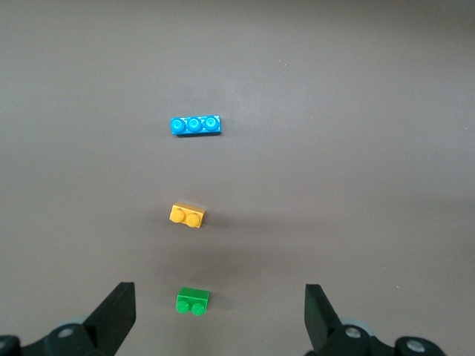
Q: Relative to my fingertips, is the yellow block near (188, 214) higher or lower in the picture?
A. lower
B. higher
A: B
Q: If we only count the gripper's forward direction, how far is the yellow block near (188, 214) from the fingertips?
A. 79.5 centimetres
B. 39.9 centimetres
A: B
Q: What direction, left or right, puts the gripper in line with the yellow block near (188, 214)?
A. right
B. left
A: B
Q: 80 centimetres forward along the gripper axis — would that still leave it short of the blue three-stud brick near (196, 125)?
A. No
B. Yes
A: A
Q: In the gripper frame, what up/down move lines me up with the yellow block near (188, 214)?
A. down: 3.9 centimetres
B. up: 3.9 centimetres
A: A
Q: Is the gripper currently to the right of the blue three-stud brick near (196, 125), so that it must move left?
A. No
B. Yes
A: B
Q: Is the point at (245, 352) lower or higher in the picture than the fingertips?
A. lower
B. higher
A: A
